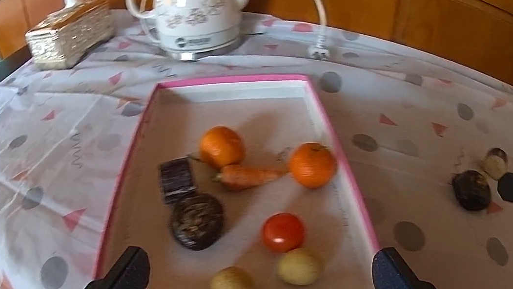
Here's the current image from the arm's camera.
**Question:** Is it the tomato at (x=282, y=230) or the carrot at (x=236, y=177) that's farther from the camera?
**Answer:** The carrot.

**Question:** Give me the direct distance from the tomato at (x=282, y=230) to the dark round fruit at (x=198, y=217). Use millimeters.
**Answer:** 61 millimeters.

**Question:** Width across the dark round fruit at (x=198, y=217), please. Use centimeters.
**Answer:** 3.9 centimeters.

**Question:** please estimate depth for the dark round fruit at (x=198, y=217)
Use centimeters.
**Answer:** 21.1 centimeters.

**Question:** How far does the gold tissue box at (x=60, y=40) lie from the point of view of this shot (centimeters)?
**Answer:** 44.1 centimeters.

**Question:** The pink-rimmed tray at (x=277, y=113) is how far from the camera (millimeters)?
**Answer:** 344 millimeters.

